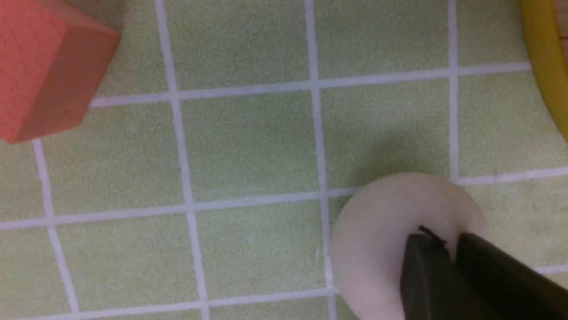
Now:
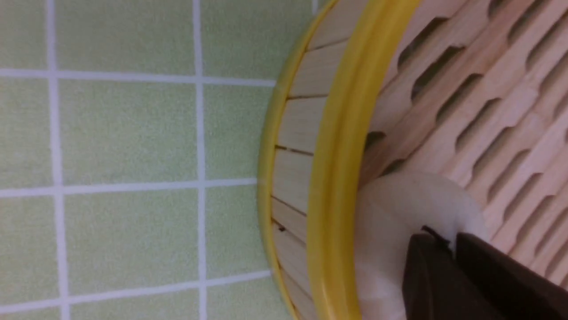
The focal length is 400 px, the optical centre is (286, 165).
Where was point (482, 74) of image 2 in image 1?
out of view
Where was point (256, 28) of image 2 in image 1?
out of view
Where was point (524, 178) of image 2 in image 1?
out of view
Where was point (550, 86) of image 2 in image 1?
out of view
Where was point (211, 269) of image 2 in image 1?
[460, 57]
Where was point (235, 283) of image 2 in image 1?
[489, 76]
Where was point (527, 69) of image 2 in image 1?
out of view
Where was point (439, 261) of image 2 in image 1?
on the gripper
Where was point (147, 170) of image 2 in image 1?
out of view
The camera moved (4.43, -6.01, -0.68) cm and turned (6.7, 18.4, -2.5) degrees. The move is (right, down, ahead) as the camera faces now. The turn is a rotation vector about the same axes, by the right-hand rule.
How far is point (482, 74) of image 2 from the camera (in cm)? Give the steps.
Same point in image 1: out of view, so can't triangulate
Depth by eye ≈ 17.1 cm
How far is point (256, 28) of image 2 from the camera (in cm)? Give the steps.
Same point in image 1: out of view, so can't triangulate
Depth by eye ≈ 16.2 cm
